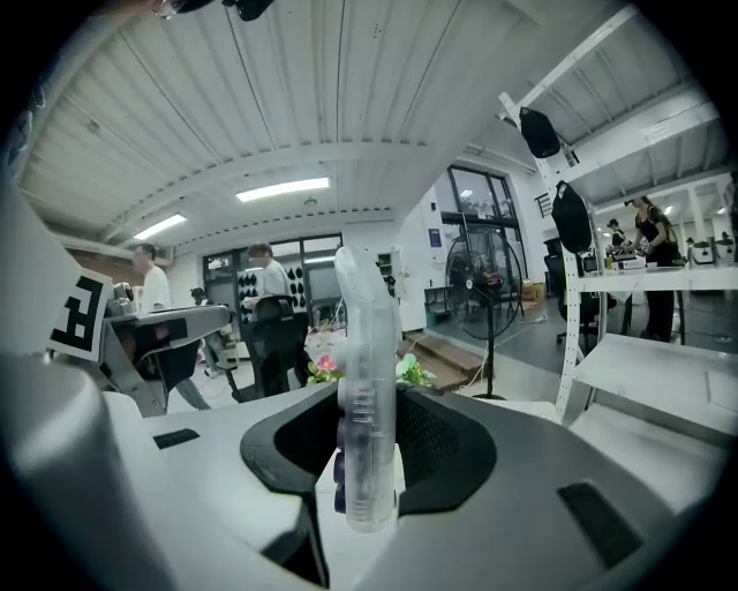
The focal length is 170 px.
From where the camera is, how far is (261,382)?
92.2cm

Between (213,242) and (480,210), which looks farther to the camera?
(480,210)

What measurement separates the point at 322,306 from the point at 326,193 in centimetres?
227.6

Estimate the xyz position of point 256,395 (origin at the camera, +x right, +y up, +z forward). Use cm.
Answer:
(-75.3, -65.0, 94.0)

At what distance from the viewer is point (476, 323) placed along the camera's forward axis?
1.117m

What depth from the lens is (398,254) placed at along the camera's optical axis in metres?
3.083

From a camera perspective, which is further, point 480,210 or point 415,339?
point 480,210

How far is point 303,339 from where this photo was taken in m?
1.231

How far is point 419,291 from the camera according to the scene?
3.228 m

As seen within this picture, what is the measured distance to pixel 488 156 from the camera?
13.253ft

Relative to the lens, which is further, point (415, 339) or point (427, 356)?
point (415, 339)

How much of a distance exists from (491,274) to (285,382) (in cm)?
159.4

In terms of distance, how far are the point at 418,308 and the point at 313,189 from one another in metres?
2.787

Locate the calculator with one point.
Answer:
(367,393)

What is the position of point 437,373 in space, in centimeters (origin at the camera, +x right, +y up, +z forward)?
(75.6, -85.8, 179.4)

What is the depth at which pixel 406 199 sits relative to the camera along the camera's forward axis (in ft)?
9.695

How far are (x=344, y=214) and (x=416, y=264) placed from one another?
1.921 metres

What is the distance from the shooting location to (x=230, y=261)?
11.038 feet
